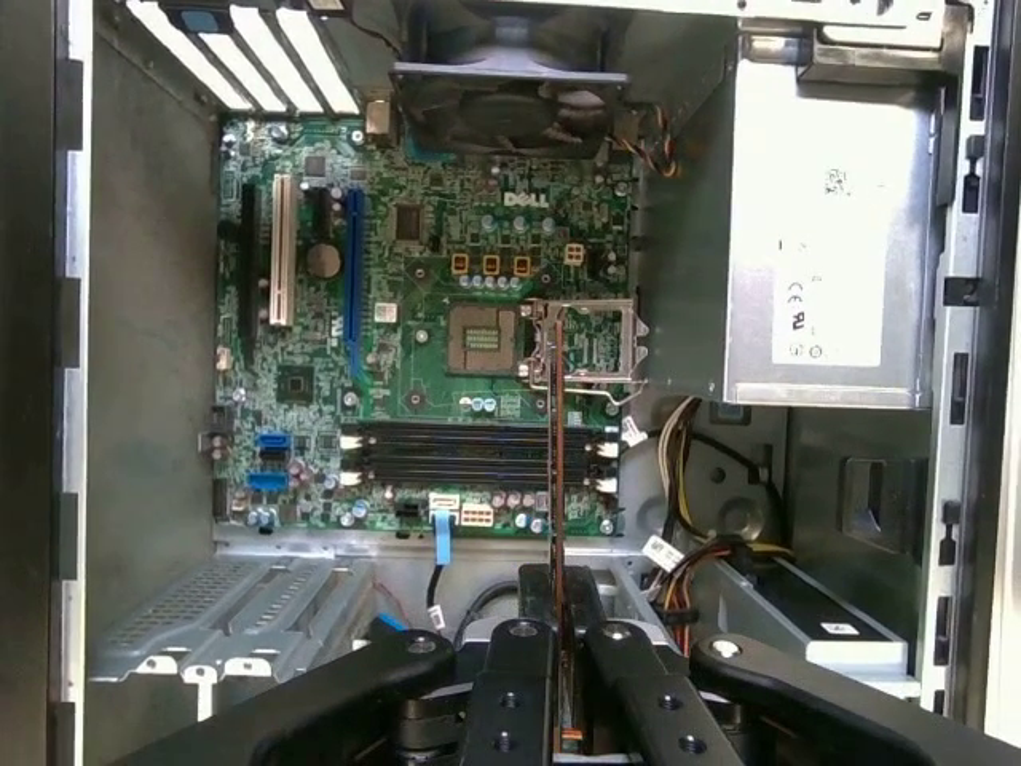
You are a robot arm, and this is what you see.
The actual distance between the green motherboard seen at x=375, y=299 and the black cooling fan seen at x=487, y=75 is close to 17.1 cm.
